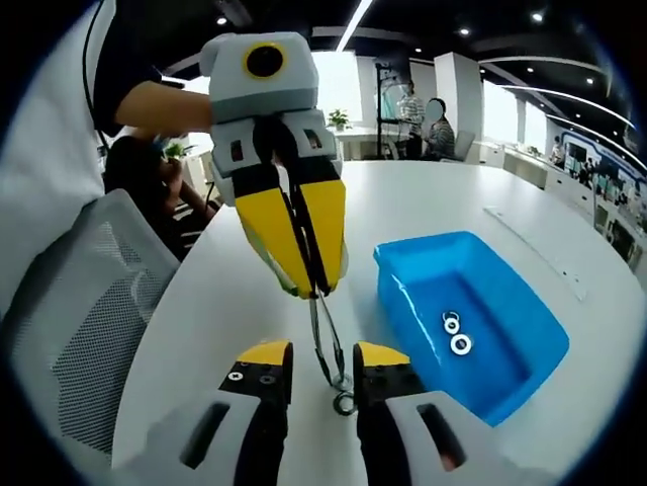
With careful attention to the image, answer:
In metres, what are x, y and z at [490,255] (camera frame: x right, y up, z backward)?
(0.164, -0.008, -0.164)

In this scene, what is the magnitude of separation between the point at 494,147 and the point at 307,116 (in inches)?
131.47

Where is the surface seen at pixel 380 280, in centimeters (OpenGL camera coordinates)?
(5.1, -3.0, -18.7)

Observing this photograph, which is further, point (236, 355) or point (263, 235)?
point (236, 355)

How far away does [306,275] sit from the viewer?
7.6 centimetres

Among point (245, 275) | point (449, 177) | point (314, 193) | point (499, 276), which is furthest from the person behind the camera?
point (449, 177)

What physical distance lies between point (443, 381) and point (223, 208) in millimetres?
489

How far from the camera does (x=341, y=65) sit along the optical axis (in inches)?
120.72

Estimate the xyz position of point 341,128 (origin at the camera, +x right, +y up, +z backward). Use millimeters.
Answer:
(241, 1725, -2748)

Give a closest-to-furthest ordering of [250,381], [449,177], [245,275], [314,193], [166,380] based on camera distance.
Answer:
[250,381], [314,193], [166,380], [245,275], [449,177]

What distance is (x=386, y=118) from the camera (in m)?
1.590

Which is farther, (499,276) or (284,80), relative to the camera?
(499,276)

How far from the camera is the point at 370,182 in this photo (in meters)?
0.503

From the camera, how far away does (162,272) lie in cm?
24.3

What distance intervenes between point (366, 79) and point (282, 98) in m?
4.578

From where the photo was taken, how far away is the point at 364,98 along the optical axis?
11.288 feet

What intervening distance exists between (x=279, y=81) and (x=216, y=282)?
22.2 centimetres

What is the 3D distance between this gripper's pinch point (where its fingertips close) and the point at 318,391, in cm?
4.3

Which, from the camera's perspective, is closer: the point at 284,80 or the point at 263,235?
the point at 263,235

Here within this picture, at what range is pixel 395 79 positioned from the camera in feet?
4.431

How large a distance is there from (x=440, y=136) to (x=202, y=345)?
2.329 meters

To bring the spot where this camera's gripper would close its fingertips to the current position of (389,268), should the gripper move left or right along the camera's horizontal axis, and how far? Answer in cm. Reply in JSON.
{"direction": "right", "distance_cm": 4.6}

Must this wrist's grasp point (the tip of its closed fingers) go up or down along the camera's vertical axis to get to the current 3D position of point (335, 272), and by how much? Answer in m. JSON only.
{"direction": "up", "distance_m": 0.052}

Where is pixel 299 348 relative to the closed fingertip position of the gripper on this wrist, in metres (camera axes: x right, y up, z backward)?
(-0.024, -0.021, -0.035)

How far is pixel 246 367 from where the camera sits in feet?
0.260

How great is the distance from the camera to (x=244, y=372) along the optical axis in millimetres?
75

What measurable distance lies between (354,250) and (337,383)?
17.0 cm
